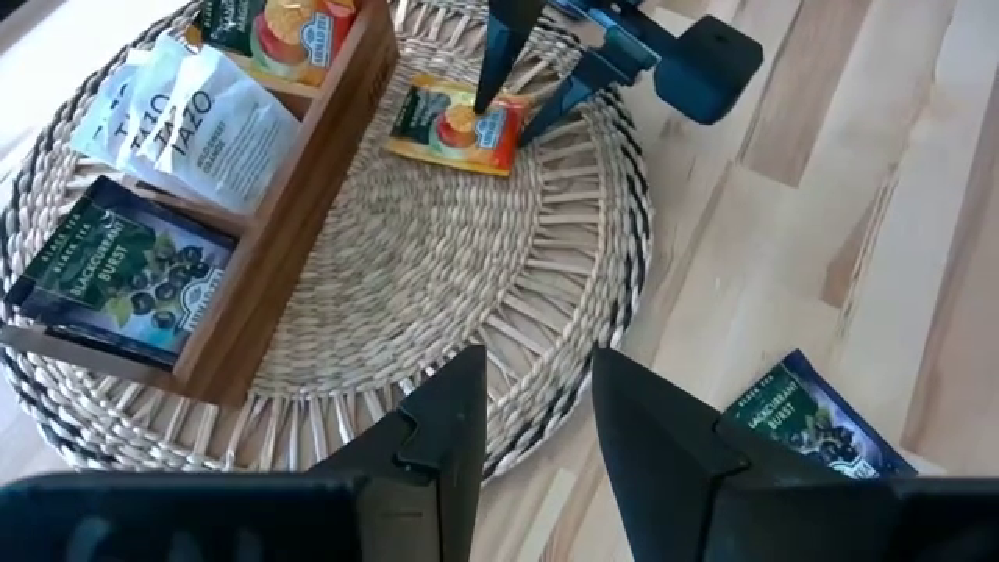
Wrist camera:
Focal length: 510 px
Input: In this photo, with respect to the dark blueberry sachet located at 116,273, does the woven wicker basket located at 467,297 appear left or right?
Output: Right
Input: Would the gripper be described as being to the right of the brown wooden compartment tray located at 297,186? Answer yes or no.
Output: Yes
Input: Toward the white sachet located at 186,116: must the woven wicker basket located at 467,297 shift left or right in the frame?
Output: Left
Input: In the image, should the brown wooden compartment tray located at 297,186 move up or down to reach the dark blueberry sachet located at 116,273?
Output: Down
